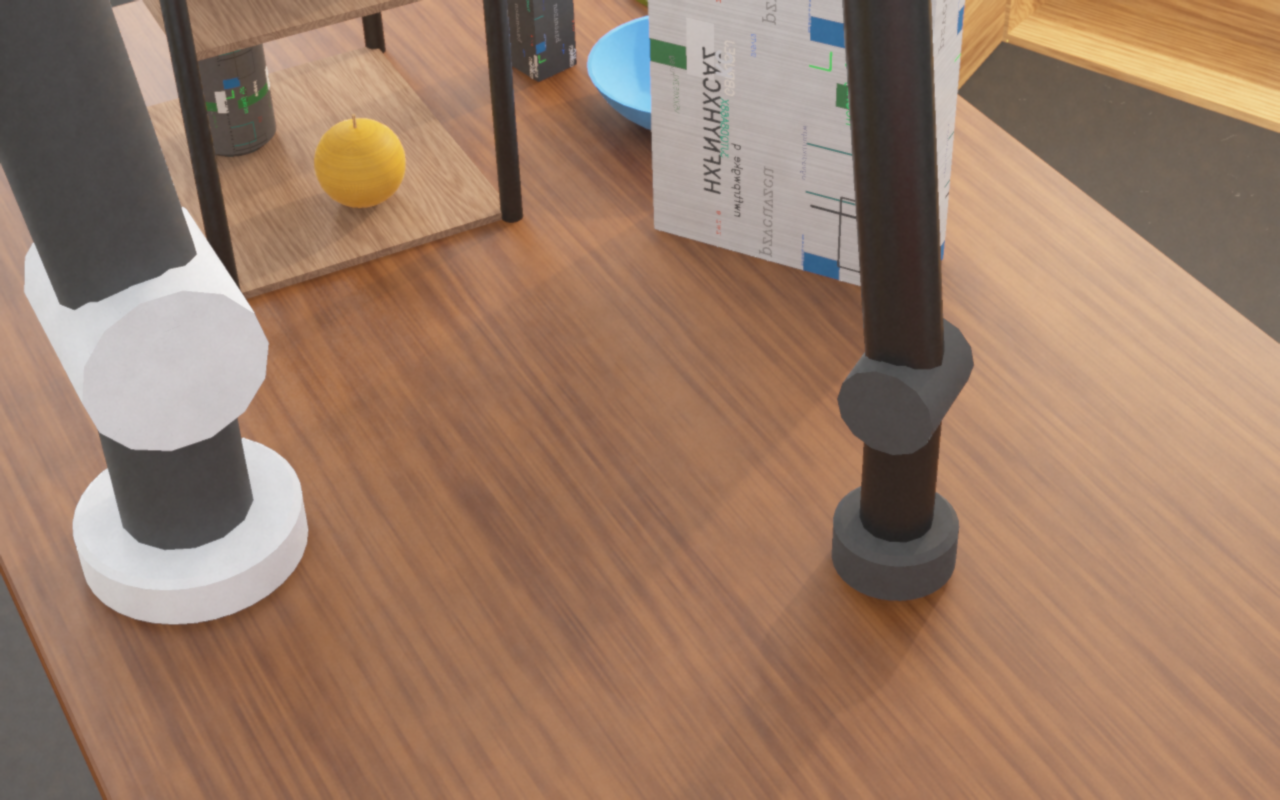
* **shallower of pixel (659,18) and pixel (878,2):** pixel (878,2)
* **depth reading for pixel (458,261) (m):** 1.435
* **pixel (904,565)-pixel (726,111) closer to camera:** pixel (904,565)
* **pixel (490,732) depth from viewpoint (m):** 1.110
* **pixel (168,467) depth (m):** 1.134
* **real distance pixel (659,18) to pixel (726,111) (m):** 0.075
